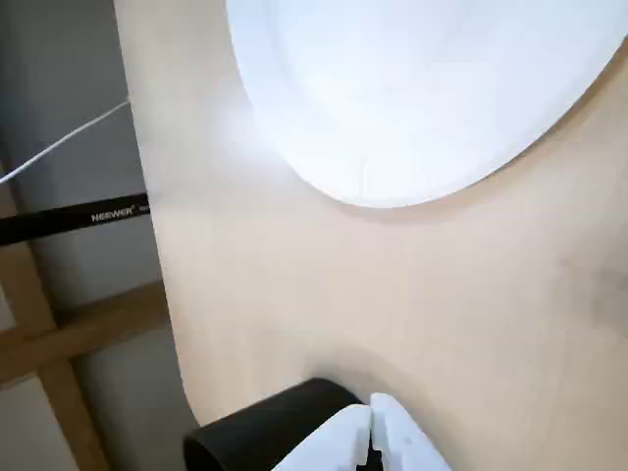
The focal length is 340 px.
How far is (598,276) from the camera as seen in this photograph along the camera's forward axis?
10.2 cm

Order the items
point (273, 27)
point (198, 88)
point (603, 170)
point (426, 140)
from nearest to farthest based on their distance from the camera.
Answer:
point (603, 170), point (426, 140), point (273, 27), point (198, 88)

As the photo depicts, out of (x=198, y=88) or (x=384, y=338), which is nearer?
(x=384, y=338)

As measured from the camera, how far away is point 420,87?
123 mm

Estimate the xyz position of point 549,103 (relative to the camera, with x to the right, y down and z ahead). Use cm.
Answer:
(7.3, -4.3, 9.5)

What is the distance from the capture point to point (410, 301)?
153 millimetres

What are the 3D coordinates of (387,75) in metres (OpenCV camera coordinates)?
(0.039, -0.071, 0.132)

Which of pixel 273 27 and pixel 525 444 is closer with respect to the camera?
pixel 525 444

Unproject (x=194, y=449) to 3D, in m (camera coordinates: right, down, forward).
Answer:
(-0.052, 0.109, 0.194)

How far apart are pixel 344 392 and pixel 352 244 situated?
9.0 centimetres

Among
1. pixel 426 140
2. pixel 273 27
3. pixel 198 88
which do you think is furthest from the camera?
pixel 198 88

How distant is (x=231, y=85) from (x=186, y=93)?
0.174ft

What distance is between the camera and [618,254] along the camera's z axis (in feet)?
0.320

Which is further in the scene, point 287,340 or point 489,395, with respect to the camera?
point 287,340

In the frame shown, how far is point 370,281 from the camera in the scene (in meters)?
0.166

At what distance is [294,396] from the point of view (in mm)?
190

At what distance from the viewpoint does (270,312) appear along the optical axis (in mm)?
243

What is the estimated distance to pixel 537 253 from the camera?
0.113 meters

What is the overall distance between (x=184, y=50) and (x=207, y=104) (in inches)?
1.54

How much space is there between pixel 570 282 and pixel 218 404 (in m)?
0.350

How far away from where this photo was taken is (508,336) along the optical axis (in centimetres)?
12.5

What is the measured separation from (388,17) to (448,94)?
0.132ft
